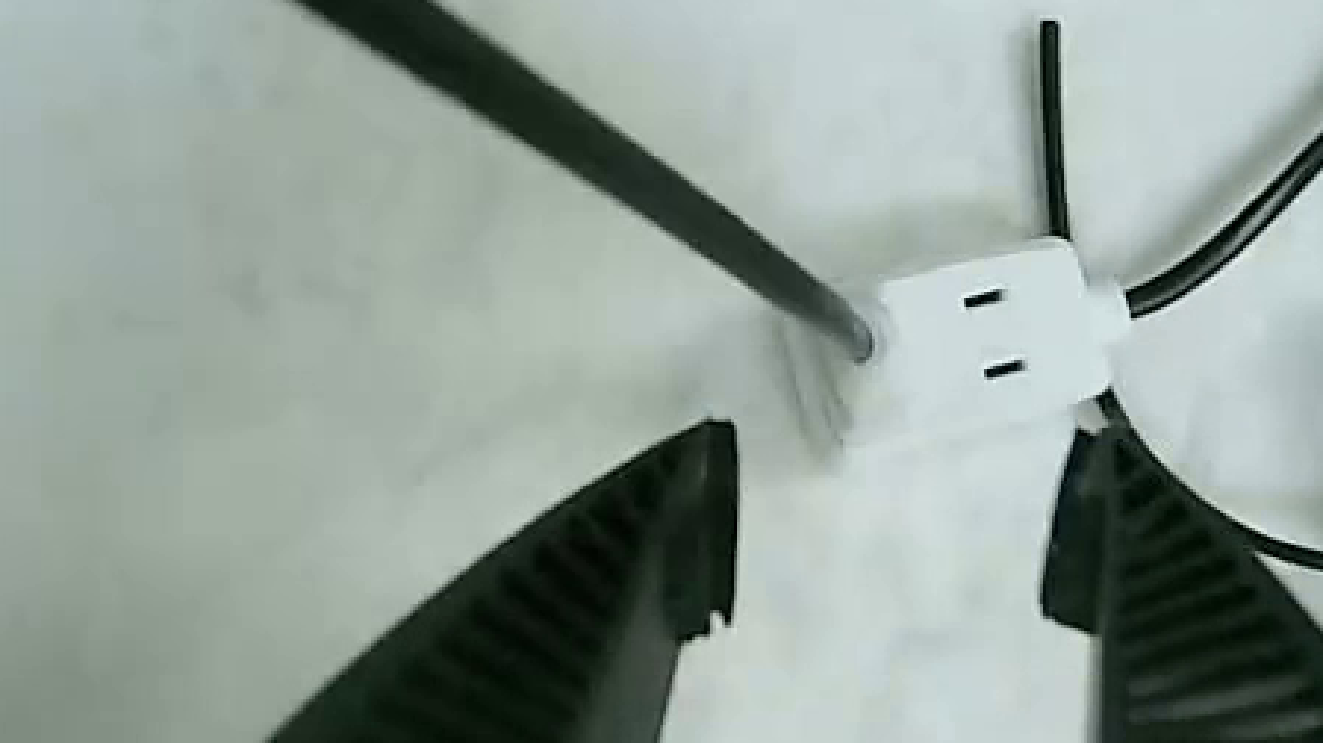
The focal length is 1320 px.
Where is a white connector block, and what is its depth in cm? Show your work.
Pixel: (994, 340)
Endpoints: (800, 389), (1126, 307)
Size in the image = √((1126 - 800)² + (389 - 307)²) = 336 px
Actual size ≈ 5.7 cm
Depth = focal length · actual size / size in the image = 1320 · 5.7 / 336 = 22.4 cm
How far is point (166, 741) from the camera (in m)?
0.200
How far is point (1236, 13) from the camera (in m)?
0.249
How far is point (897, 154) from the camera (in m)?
0.235
